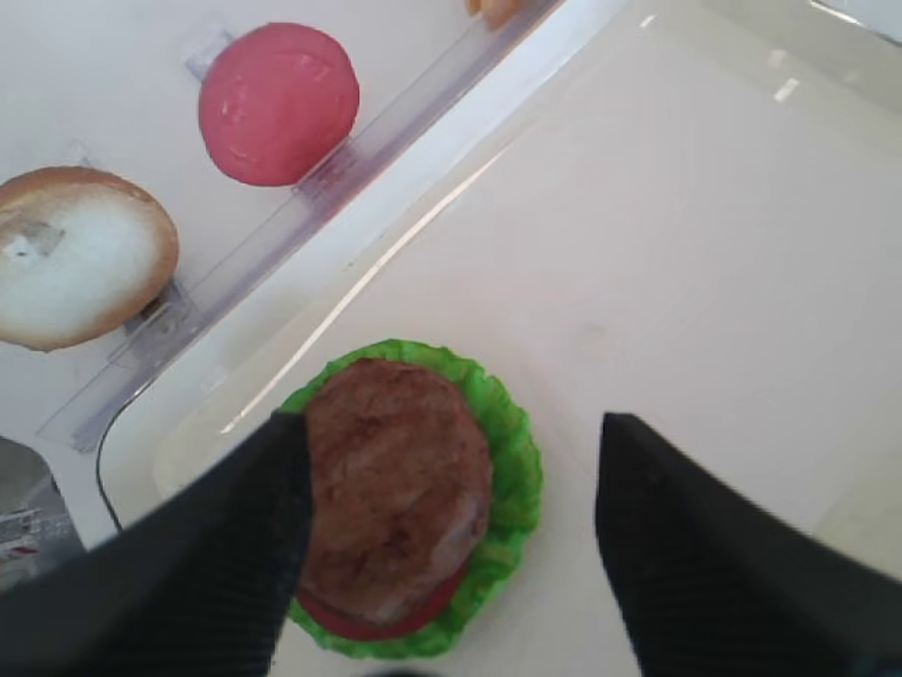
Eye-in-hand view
Q1. Give the lateral move that would center the gripper on the tomato slice. Report lengths in cm. No need to be exact.
A1. left 4 cm

Q2. In gripper-forward terms, how far away is the patty from the tips in cm? No need to be exact.
A2. 10 cm

Q3. How deep is the tomato slice relative to the fingertips, in the gripper's pointing direction in cm? No need to be exact.
A3. 8 cm

Q4. With respect to the gripper, is the patty located on the left or on the right?
A4. left

Q5. As viewed from the wrist camera, by how much is the tomato slice above or below the gripper's line in cm? No need to be exact.
A5. down 12 cm

